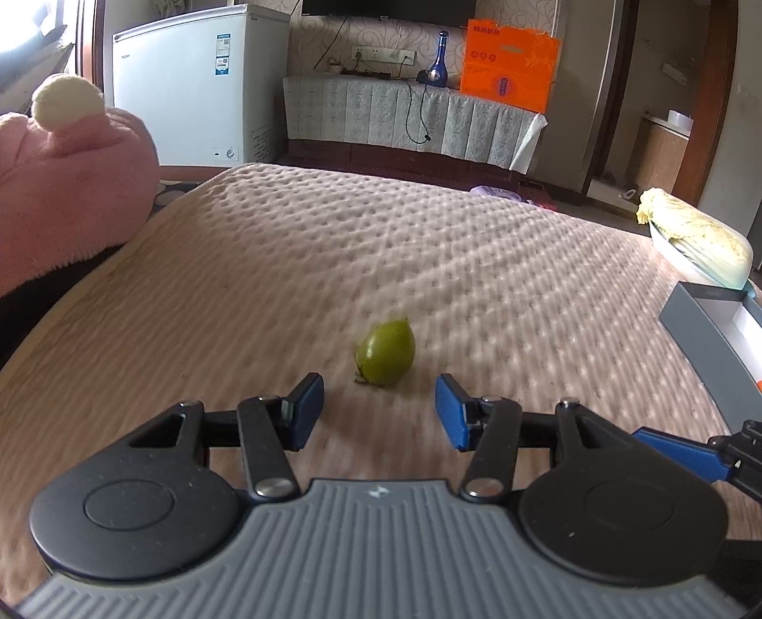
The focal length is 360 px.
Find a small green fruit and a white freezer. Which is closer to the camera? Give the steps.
Small green fruit: pixel (384, 351), depth ~ 16.9 cm
White freezer: pixel (191, 91), depth ~ 125.3 cm
Comparison: 16.9 < 125.3
Closer: small green fruit
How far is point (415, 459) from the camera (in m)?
0.147
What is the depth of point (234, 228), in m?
0.288
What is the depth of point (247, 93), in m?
1.309
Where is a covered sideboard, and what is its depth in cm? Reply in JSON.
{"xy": [410, 118], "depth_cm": 146.5}
